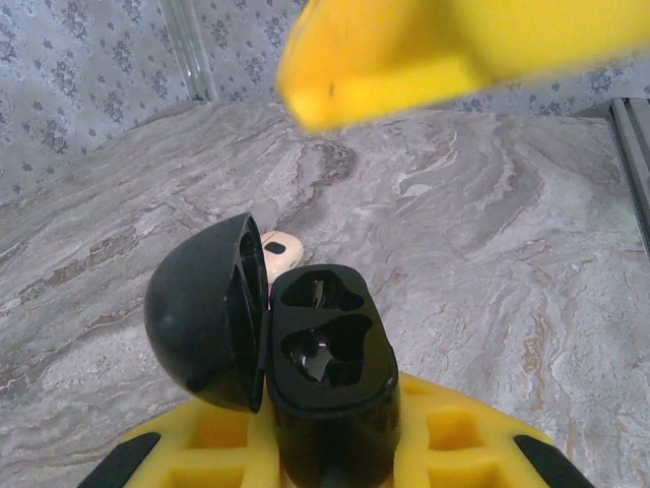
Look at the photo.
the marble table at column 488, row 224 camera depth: 0.375 metres
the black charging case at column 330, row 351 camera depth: 0.073 metres
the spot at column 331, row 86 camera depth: 0.093 metres
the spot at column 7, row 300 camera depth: 0.358 metres
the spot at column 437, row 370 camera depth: 0.262 metres
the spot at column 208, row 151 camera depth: 0.562 metres
